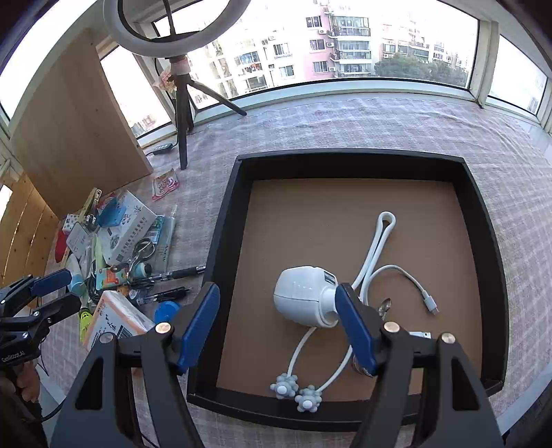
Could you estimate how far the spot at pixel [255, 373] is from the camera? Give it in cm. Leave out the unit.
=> 19.4
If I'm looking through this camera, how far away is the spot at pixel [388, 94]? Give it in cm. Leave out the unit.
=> 39.1
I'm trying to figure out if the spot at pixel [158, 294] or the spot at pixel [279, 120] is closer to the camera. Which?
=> spot at pixel [158, 294]
